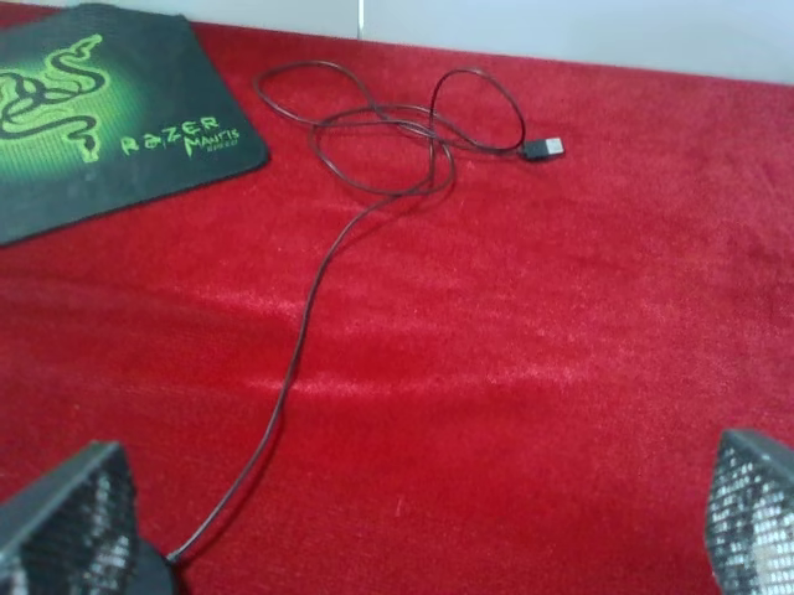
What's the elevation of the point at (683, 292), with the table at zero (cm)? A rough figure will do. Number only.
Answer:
0
